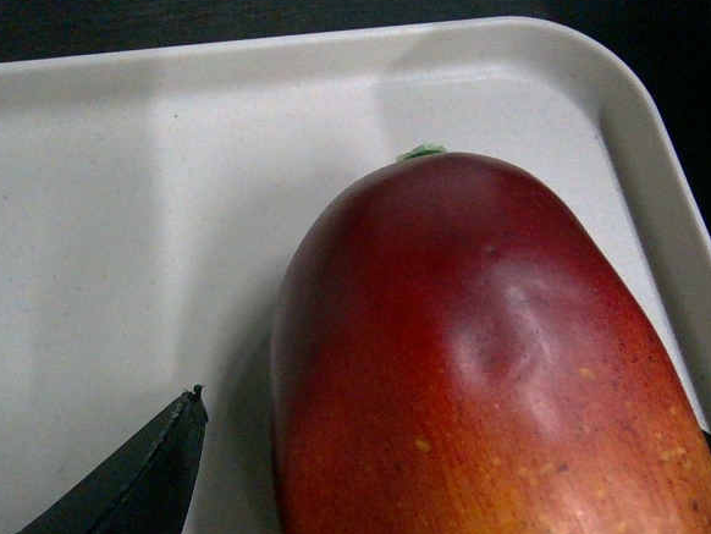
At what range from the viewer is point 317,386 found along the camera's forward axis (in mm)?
69

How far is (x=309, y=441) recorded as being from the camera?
0.222 ft

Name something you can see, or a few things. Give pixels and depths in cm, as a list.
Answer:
- mango (491,386): 6.2 cm
- tray (113,225): 11.6 cm

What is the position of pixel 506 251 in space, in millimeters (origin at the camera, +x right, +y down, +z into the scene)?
(21, -2, 69)

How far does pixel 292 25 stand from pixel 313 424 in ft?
0.35

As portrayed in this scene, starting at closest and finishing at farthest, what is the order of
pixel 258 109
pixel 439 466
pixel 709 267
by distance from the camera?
pixel 439 466 → pixel 709 267 → pixel 258 109

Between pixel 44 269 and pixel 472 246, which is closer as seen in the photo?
pixel 472 246

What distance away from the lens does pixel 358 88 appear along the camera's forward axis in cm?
13.4

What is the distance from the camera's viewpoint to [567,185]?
0.425 ft

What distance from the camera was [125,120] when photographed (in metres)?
0.12

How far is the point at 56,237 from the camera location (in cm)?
11.4

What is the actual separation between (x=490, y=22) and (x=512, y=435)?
10.3cm

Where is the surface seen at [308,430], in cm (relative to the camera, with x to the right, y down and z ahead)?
(-0.7, 2.3, 6.8)

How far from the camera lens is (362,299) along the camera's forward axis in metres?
0.07

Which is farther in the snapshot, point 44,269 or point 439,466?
point 44,269

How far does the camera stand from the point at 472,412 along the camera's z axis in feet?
0.20

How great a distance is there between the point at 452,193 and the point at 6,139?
0.363 feet

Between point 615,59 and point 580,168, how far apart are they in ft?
0.09
